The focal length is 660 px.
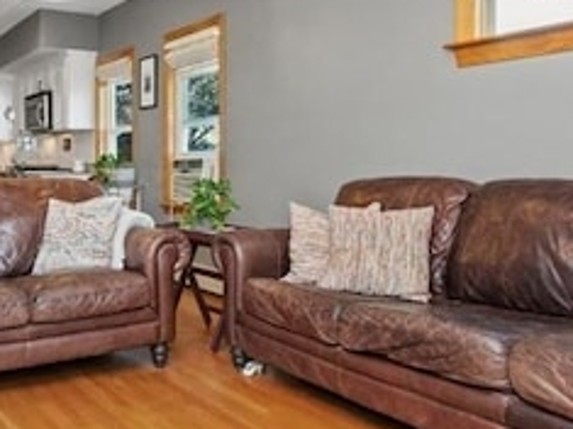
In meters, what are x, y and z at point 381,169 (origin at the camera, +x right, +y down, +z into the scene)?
(0.48, -0.26, 3.85)

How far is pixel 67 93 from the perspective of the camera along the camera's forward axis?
6.47 m

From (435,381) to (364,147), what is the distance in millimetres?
1714

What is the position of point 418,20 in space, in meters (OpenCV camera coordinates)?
(0.64, -1.02, 3.62)

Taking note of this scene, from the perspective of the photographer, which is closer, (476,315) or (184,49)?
(476,315)

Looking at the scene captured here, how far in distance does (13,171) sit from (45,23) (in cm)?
181

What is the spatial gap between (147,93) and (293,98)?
1.95 metres

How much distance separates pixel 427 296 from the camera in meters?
3.02

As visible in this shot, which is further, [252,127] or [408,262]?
[252,127]

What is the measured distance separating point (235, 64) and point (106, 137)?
225cm

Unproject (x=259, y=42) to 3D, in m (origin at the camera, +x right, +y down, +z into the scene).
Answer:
(-0.22, -1.20, 4.58)

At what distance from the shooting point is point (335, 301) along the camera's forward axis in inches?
113

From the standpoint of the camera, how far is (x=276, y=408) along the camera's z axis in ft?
9.63

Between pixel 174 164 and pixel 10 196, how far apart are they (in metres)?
2.18

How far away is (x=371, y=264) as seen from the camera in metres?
3.07

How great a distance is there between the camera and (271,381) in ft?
10.8

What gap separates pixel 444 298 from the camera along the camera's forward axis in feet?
10.1

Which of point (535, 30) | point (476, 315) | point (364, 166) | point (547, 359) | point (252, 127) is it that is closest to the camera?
point (547, 359)

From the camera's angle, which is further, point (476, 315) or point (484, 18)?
point (484, 18)

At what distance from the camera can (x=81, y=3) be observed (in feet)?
19.9

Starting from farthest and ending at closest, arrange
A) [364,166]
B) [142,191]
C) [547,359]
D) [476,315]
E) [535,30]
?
[142,191] → [364,166] → [535,30] → [476,315] → [547,359]

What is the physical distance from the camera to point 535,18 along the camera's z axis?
3222mm

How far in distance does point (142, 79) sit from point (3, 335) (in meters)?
3.51
